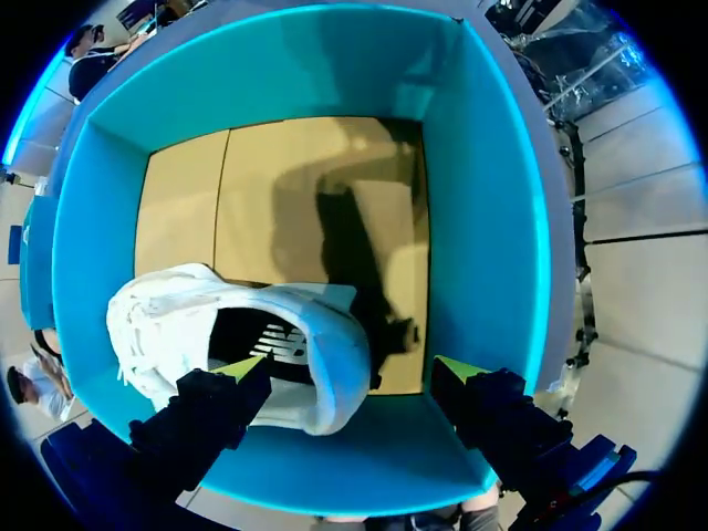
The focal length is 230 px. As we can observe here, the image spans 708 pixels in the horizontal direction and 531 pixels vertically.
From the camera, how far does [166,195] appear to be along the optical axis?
0.683 feet

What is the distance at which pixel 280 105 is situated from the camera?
18.4cm

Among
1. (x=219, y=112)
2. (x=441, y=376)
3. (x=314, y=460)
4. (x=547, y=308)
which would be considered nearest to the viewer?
(x=547, y=308)

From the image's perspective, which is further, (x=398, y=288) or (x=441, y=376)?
(x=398, y=288)

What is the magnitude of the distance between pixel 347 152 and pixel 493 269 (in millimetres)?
174

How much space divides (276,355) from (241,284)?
0.264 feet

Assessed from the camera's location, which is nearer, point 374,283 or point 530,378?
point 530,378

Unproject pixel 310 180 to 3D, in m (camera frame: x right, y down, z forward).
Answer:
(-0.040, -0.085, 0.209)

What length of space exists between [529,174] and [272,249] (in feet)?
0.665

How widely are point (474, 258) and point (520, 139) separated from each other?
75 millimetres

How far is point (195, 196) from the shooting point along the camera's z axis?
0.684ft

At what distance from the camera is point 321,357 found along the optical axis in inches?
3.70

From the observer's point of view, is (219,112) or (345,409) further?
(219,112)

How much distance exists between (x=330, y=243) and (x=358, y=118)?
13.9 centimetres

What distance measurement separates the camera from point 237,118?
0.632ft

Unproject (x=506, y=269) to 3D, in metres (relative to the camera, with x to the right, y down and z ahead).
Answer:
(0.074, -0.001, 0.095)

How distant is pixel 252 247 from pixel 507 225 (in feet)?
0.669

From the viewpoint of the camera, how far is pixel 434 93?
0.157 meters

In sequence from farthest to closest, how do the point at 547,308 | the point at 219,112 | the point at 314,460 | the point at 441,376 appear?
1. the point at 219,112
2. the point at 314,460
3. the point at 441,376
4. the point at 547,308

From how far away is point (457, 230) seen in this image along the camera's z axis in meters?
0.150

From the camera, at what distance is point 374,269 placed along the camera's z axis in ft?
0.682

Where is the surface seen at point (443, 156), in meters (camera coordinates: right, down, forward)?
(0.074, -0.093, 0.164)

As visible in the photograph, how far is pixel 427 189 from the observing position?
8.23 inches
